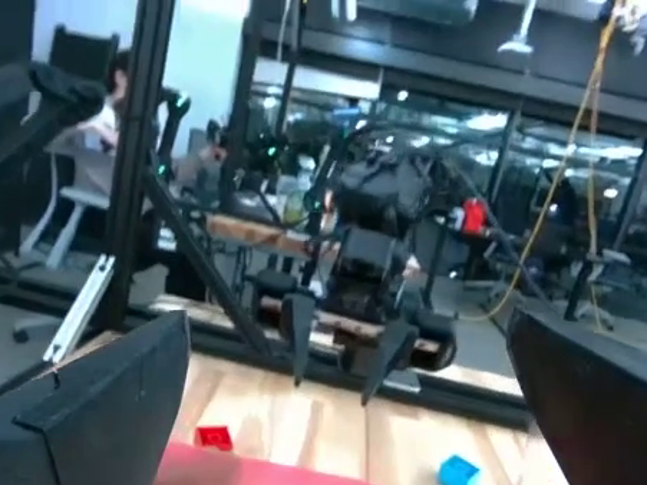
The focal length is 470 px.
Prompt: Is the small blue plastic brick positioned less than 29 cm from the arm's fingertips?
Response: No.

